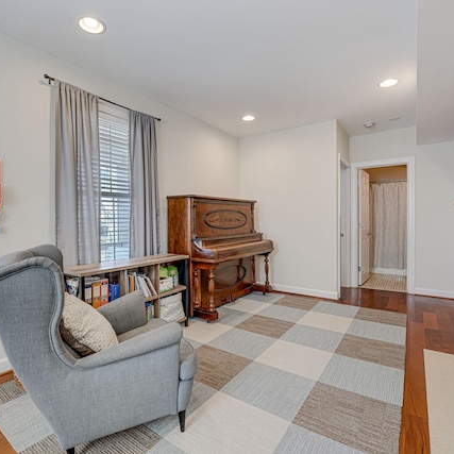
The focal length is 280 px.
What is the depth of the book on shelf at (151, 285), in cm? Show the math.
Endpoints: (147, 276), (155, 295)
True span ≈ 20.9 cm
Span in the image = √((155 - 147)² + (295 - 276)²) = 21 px
Depth = focal length × true span / span in the image = 280 × 20.9 / 21 = 278.7 cm
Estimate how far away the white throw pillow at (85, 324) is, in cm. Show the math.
Endpoints: (65, 291), (117, 344)
True span ≈ 36.1 cm
Span in the image = √((117 - 65)² + (344 - 291)²) = 74 px
Depth = focal length × true span / span in the image = 280 × 36.1 / 74 = 136.6 cm
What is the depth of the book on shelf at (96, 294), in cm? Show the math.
Endpoints: (96, 282), (96, 308)
True span ≈ 22.0 cm
Span in the image = 308 - 282 = 26 px
Depth = focal length × true span / span in the image = 280 × 22.0 / 26 = 236.9 cm
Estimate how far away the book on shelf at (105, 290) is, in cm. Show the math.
Endpoints: (104, 278), (104, 304)
True span ≈ 22.8 cm
Span in the image = 304 - 278 = 26 px
Depth = focal length × true span / span in the image = 280 × 22.8 / 26 = 245.5 cm
